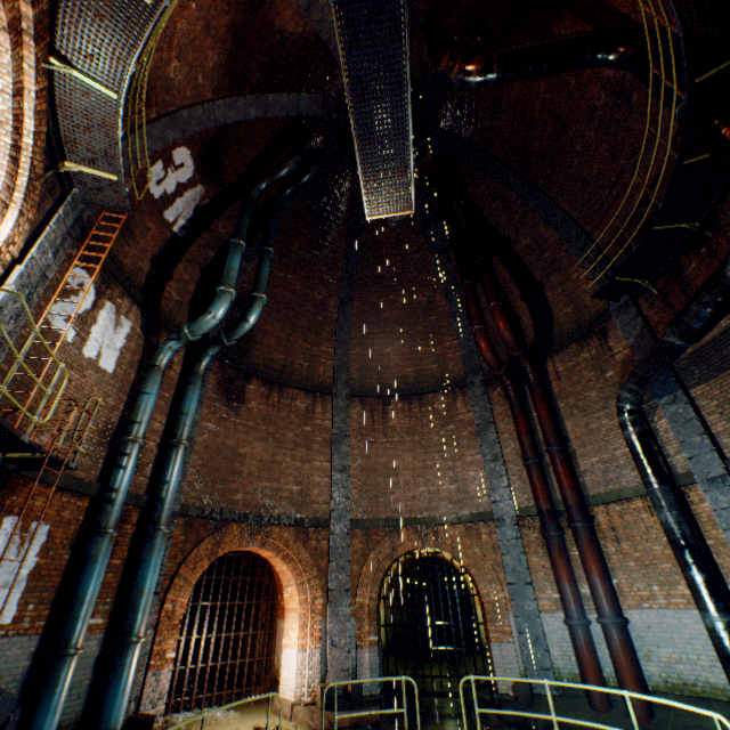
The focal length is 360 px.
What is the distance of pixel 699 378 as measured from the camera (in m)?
8.62

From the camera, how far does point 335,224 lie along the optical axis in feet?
51.4

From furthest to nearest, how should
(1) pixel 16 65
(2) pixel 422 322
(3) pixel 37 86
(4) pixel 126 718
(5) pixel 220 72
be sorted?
(2) pixel 422 322 > (5) pixel 220 72 > (4) pixel 126 718 > (3) pixel 37 86 > (1) pixel 16 65

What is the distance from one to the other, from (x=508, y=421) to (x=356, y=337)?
23.4ft

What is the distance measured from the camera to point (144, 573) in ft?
26.8

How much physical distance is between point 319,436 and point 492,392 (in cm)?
672

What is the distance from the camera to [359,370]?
15727 mm

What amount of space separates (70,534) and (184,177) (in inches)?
390

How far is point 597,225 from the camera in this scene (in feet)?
37.8

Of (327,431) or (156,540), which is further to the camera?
(327,431)

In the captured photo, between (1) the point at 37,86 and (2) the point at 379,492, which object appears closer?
(1) the point at 37,86

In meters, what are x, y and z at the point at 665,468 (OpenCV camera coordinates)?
(7.44, 2.56, 9.04)

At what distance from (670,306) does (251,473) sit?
42.1 ft

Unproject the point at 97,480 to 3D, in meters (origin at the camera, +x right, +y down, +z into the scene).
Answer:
(-5.99, 2.59, 8.18)

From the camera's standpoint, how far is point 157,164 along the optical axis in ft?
33.2

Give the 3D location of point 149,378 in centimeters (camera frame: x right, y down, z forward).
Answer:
(-565, 34, 959)

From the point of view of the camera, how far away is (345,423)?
14.1m

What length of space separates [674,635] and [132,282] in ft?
51.9

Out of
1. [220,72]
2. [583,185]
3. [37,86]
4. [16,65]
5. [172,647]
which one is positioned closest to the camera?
[16,65]

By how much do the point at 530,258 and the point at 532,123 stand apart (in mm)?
4339

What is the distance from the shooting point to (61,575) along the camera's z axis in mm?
7156

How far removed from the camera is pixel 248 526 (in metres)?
10.9

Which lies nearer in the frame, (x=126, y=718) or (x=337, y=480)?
(x=126, y=718)
